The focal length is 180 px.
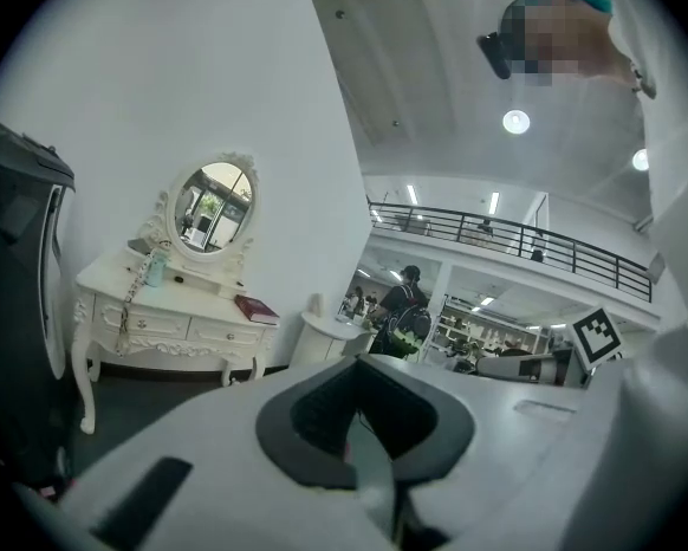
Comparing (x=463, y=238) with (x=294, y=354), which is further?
(x=463, y=238)

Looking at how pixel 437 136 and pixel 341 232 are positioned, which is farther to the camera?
pixel 437 136

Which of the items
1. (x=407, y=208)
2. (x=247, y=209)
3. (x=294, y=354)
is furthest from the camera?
(x=407, y=208)

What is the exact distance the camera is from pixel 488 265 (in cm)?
286.7

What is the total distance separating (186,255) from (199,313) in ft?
1.388

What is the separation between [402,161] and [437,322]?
4.478 meters

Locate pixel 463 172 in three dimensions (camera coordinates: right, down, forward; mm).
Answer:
(3095, -2691, 3699)

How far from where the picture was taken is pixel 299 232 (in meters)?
1.443

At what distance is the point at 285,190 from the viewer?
1220 mm

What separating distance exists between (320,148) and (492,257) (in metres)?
3.433

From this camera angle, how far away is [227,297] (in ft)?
3.252

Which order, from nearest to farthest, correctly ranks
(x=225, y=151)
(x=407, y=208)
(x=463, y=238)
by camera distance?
(x=225, y=151) < (x=463, y=238) < (x=407, y=208)

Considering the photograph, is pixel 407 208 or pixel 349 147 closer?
pixel 349 147

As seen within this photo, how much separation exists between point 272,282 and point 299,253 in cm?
33.5

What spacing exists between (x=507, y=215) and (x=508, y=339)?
3.691m

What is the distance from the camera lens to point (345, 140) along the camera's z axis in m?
1.514

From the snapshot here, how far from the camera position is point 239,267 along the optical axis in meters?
1.115

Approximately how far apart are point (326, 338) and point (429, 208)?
3965mm

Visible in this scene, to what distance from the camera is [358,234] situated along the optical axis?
215.7 centimetres

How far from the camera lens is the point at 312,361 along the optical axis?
1.393 meters

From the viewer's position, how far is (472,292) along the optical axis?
4185 millimetres

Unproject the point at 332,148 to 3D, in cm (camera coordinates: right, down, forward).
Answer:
(-11.0, -116.1, 142.7)

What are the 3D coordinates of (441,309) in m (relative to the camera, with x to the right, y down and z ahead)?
(1.881, 0.660, 3.167)
